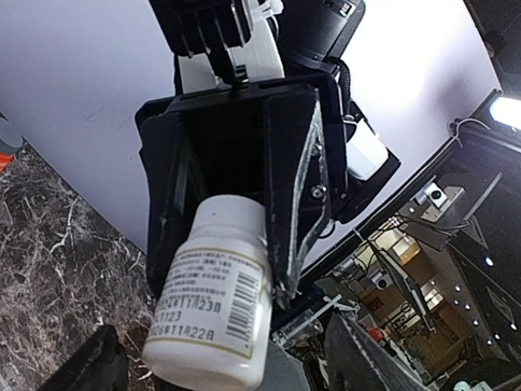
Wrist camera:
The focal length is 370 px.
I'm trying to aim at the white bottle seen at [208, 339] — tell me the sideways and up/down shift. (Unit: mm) 5mm to the left and 10mm up
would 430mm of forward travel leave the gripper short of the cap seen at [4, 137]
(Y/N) N
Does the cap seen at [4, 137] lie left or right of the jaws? left
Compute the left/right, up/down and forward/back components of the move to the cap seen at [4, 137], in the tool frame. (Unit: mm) 267mm to the left, 68mm down and 307mm forward
